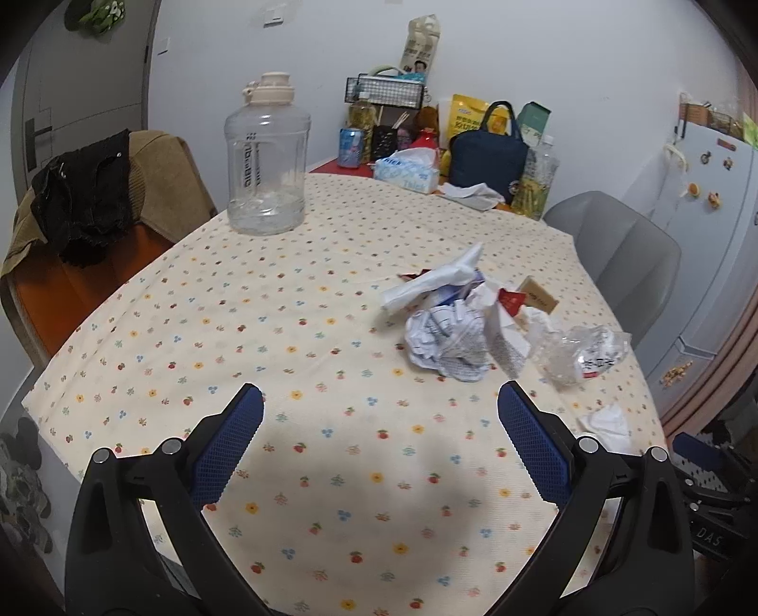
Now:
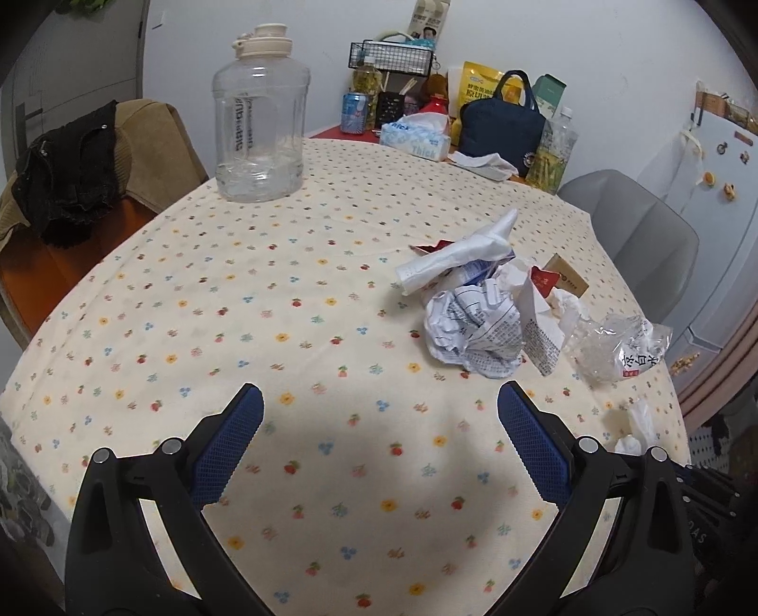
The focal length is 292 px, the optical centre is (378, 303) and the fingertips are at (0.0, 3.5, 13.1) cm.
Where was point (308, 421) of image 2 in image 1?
[313, 412]
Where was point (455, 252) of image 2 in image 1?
[427, 280]
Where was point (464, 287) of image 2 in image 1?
[437, 307]
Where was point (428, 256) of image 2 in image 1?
[409, 282]
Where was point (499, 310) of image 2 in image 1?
[463, 323]
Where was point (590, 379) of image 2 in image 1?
[557, 383]
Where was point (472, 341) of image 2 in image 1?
[445, 350]
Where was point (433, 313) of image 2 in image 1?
[412, 328]
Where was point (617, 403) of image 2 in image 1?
[585, 403]
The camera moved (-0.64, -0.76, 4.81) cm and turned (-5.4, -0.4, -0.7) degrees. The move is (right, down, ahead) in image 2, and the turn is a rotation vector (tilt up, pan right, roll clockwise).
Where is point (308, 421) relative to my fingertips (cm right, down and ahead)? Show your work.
Match in image 1: (313, 412)
Lens distortion: small
Without the rotation = (313, 412) rotated by (5.4, 0.4, 0.7) degrees = (316, 381)
Parallax in y = 381 - 421 = -40 px
Pixels from centre = 381 - 303 = 78 px
Depth = (focal length * move down - pixels from centre * move ahead) / parallax = (292 * (-0.76) - 78 * 4.81) / (-40) = (-221.92 - 375.18) / (-40) = -597.1 / (-40) = 14.9 cm
Right of the camera ≈ -3.9 cm
Down from the camera ≈ 6.5 cm
Offset = (right, down, depth) - fingertips = (-3.9, 6.5, 14.9) - (0.0, 3.5, 13.1) = (-3.9, 3.0, 1.8) cm
Between the fingers? no
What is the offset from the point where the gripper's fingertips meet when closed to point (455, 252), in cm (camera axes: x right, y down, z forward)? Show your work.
Match in image 1: (427, 280)
Lens distortion: small
Without the rotation = (427, 280) rotated by (5.4, 0.4, 0.7) degrees = (430, 253)
Parallax in x = 430 - 455 = -25 px
Pixels from centre = 430 - 378 = 52 px
Depth = (focal length * move right - pixels from centre * move ahead) / parallax = (292 * (-0.64) - 52 * 4.81) / (-25) = (-186.88 - 250.12) / (-25) = -437 / (-25) = 17.5 cm
Right of the camera = (x - centre x) * depth / focal length = (455 - 378) * 17.5 / 292 = 4.6 cm
Down from the camera = (y - centre y) * depth / focal length = (252 - 303) * 17.5 / 292 = -3.1 cm
Offset = (right, down, depth) - fingertips = (4.6, -3.1, 17.5) - (0.0, 3.5, 13.1) = (4.6, -6.6, 4.4) cm
Between the fingers? no
